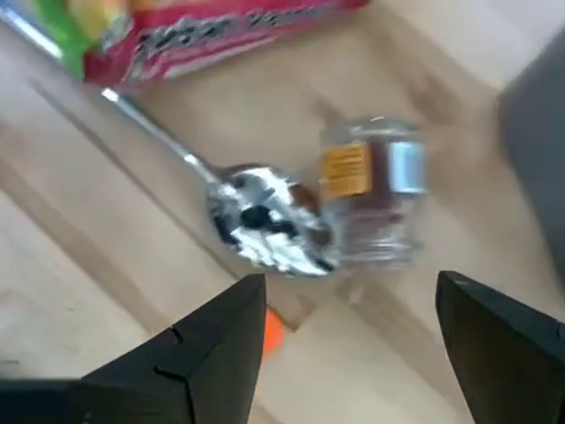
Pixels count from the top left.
If objects were handed over in order from the top of the image to the bottom, which of the metal spoon near 263,206 or the snack packet near 134,43 would be handed over first?
(1) the snack packet (2) the metal spoon
1
If y coordinates were measured upward from the bottom edge of the photo, which of the snack packet near 134,43 or the metal spoon near 263,206 would have the smaller y?
(1) the snack packet (2) the metal spoon
2
Going straight to the metal spoon near 263,206 from the snack packet near 134,43, does the wrist move toward the image's left or right side?
(1) right (2) left
1
Would pulling the snack packet near 134,43 toward the metal spoon near 263,206 mean dragging it to the left in the image?
(1) no (2) yes
1
